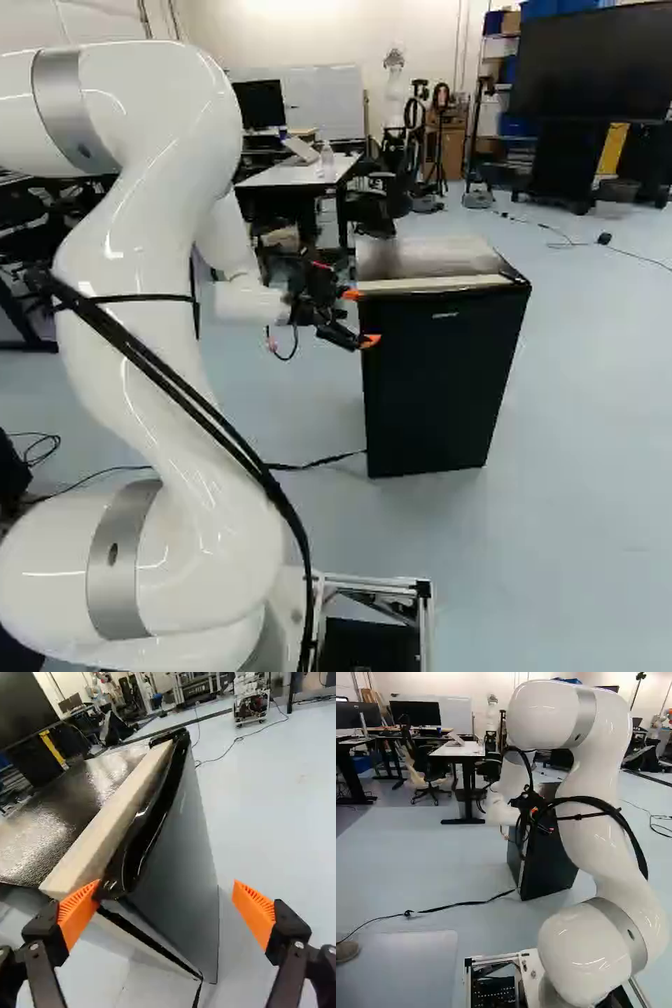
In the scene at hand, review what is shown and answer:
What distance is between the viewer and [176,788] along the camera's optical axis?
11.55 inches

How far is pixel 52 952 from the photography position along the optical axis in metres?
0.102

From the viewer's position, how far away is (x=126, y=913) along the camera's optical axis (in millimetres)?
173

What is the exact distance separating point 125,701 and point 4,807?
18.722 feet

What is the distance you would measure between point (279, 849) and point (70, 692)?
289.77 inches

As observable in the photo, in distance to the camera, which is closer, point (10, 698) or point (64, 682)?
point (10, 698)

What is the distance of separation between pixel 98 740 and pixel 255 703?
4308mm

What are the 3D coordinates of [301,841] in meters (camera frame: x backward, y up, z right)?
(-0.985, -0.011, 0.805)

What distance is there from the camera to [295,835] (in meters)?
1.031

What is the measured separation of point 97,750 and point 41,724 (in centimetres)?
183.7

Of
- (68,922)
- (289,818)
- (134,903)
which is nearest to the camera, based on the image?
(68,922)

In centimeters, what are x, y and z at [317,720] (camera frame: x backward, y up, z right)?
(-209.5, 152.2, 191.2)

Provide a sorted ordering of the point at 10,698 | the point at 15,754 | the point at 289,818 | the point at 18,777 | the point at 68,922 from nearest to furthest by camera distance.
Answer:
the point at 68,922, the point at 289,818, the point at 10,698, the point at 15,754, the point at 18,777

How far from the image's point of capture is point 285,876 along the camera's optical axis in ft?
2.853

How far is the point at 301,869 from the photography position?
2.852 feet

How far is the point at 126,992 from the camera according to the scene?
71.2 cm

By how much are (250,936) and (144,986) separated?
0.524 meters

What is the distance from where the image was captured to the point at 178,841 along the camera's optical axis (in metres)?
0.294

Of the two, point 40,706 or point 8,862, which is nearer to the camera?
point 8,862

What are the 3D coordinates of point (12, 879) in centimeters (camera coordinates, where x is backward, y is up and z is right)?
(-21.6, -5.2, -20.6)

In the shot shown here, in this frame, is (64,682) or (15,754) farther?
(64,682)

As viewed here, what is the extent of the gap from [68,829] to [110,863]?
123 mm

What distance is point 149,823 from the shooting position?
226mm
